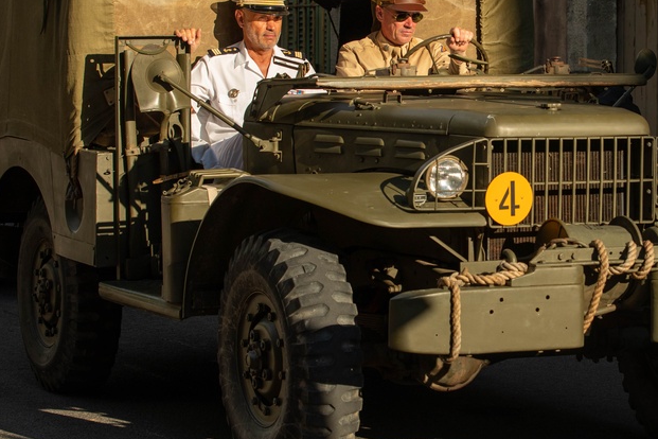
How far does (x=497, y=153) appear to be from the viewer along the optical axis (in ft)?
18.0

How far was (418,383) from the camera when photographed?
5707mm

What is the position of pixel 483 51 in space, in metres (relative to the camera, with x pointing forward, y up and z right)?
(7.69, 0.84, 0.78)

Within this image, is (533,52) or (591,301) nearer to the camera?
(591,301)

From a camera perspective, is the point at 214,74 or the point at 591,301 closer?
the point at 591,301

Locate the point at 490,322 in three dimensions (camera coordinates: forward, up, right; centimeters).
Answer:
(510, -34, 53)

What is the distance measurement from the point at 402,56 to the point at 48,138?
175cm

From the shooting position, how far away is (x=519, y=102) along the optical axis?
6068 millimetres

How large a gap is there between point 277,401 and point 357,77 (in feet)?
4.52

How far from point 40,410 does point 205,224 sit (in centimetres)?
165

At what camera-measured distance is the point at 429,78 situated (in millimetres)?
6251

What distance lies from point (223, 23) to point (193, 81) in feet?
1.69

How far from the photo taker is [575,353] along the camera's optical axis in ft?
19.2

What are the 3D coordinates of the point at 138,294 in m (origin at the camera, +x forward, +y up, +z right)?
(6.63, -0.32, -0.81)

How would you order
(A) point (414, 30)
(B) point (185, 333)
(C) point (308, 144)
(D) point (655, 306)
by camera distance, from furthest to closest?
(B) point (185, 333)
(A) point (414, 30)
(C) point (308, 144)
(D) point (655, 306)

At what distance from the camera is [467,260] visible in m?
5.49

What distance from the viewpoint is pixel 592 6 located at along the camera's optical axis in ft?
44.7

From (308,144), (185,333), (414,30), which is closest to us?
(308,144)

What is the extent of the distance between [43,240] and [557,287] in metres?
3.37

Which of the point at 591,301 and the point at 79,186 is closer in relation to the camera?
the point at 591,301

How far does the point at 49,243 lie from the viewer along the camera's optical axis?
767 cm

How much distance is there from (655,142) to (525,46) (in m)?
2.88

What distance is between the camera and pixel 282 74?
6.95 meters
